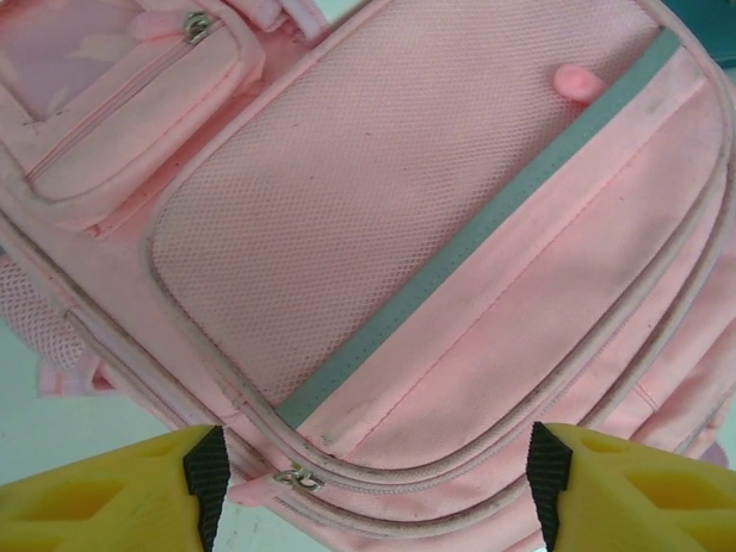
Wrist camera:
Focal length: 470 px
Q1. The surface at [686, 415] is how far from the camera?
A1. That's 20.1 cm.

Q2. Of the two, the surface at [118, 422] and the surface at [449, 260], which is closest to the camera?
A2. the surface at [449, 260]

Q3. Guess how far the surface at [566, 442] is from the lens.
A3. 7.9 cm or so.

